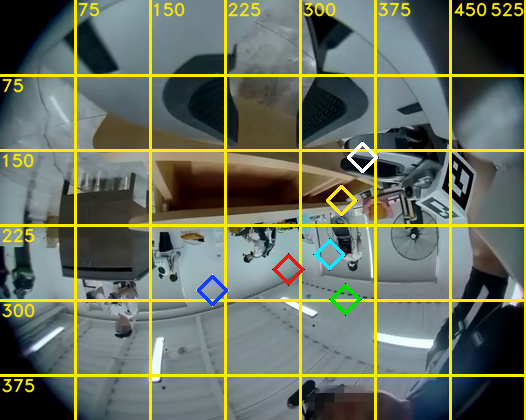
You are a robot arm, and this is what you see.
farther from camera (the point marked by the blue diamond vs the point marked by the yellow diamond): the point marked by the blue diamond
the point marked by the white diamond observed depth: 0.13m
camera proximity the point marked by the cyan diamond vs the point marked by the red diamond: the point marked by the cyan diamond
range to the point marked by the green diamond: 2.48m
